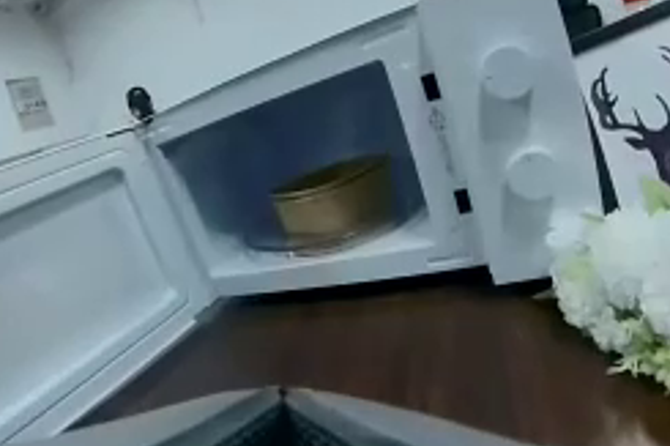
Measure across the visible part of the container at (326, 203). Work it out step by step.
Physical size ≈ 15.4 cm
Opposite edges: (280, 225), (393, 184)
Size in the image = √((393 - 280)² + (225 - 184)²) = 120 px
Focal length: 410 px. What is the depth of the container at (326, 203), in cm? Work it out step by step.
Depth = focal length × physical size / size in the image = 410 × 15.4 / 120 = 52.6 cm
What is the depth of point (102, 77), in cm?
443.4
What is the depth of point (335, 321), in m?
0.396
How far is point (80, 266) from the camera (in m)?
0.388
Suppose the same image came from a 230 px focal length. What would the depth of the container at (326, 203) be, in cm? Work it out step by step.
Depth = focal length × physical size / size in the image = 230 × 15.4 / 120 = 29.5 cm
